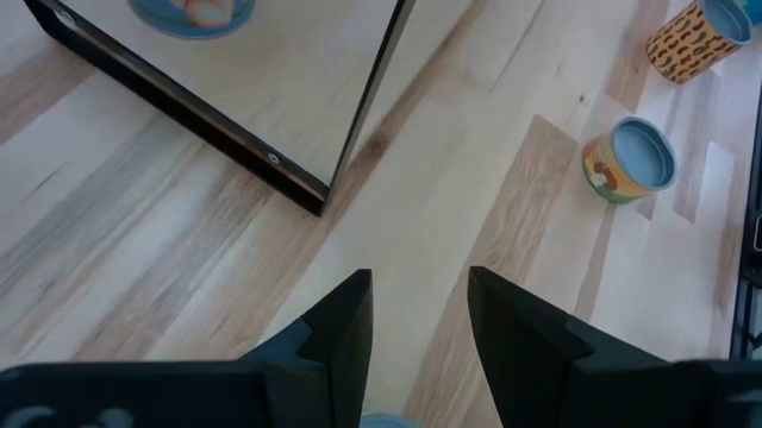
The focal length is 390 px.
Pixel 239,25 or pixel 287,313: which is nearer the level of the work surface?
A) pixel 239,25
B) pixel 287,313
B) pixel 287,313
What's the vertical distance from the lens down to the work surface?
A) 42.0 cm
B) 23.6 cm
B) 23.6 cm
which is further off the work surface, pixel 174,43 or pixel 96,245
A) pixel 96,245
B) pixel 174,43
B) pixel 174,43
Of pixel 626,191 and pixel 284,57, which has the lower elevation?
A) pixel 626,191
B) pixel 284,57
A) pixel 626,191
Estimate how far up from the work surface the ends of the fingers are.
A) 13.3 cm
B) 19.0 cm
A) 13.3 cm
